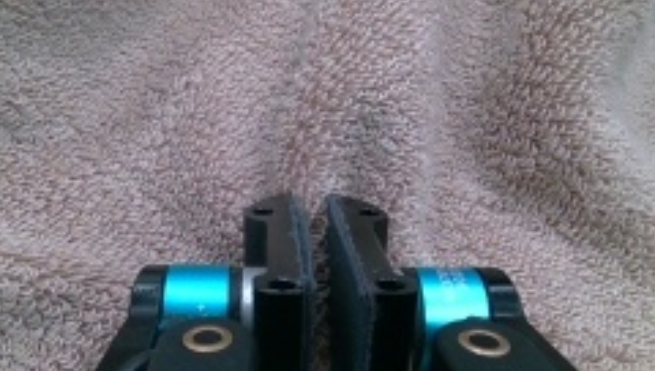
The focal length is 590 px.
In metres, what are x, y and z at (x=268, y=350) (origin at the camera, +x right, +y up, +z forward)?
(-0.008, -0.023, 0.079)

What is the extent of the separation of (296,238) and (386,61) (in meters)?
0.062

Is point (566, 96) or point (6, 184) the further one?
point (566, 96)

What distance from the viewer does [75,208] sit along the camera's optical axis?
0.361 ft

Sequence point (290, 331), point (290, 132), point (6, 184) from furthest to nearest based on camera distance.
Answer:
1. point (290, 132)
2. point (6, 184)
3. point (290, 331)

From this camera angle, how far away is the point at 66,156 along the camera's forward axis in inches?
4.63

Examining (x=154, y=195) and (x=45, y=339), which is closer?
(x=45, y=339)

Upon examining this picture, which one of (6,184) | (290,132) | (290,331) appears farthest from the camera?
(290,132)

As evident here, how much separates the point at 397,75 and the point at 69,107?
7.4cm

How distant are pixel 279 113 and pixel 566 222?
0.069 meters

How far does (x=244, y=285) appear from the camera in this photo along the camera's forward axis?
3.24 inches

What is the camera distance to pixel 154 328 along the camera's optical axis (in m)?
0.076

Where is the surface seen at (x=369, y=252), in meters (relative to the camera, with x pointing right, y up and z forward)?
(0.006, -0.010, 0.090)

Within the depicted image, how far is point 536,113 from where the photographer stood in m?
0.148

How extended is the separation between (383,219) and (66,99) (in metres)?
0.074

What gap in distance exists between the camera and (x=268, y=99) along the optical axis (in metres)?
0.136

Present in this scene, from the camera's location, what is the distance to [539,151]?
145mm

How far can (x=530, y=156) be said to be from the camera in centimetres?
14.5

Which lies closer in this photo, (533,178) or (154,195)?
(154,195)

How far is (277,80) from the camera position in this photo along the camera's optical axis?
13.9cm

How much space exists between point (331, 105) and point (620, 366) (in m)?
0.077

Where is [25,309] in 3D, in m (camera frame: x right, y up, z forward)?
(-0.049, -0.020, 0.091)

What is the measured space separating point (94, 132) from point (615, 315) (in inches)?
4.48
